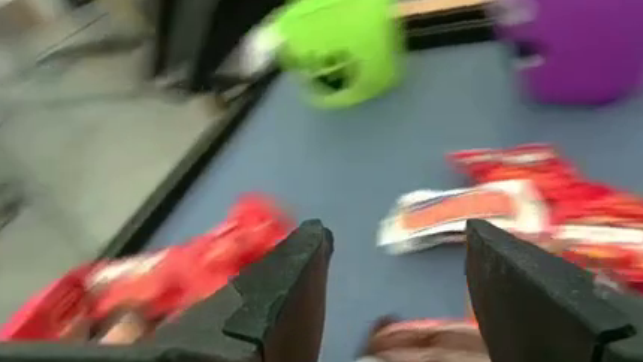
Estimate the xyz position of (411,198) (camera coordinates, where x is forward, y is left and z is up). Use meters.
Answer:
(0.322, -0.061, -0.011)

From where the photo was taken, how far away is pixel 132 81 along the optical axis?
11.843 feet

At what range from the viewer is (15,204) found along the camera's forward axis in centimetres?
258.7

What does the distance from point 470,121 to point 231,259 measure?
0.236 meters

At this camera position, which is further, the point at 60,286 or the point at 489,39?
the point at 489,39

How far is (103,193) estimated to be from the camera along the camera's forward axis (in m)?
2.384

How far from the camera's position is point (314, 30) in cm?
45.2

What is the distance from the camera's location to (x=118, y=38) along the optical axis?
173.33 inches

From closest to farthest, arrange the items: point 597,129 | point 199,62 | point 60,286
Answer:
point 199,62
point 60,286
point 597,129

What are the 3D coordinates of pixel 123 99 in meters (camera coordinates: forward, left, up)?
(3.360, 1.345, 0.557)

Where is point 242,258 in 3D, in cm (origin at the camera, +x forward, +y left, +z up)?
(34.6, 5.5, -5.4)

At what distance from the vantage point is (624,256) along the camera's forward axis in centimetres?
25.5

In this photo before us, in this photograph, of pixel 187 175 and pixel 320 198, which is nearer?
pixel 320 198

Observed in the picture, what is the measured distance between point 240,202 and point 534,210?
0.225 m

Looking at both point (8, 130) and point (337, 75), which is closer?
point (337, 75)

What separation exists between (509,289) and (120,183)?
2.542m

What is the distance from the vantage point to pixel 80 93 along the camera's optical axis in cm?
375.4

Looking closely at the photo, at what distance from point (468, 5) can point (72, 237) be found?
6.768 ft

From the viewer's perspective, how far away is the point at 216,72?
9.88 inches

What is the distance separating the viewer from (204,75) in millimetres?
249

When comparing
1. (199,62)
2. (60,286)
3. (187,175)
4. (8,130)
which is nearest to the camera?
(199,62)

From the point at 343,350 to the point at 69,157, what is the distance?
9.745 ft

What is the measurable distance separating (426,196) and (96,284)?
24.4 centimetres
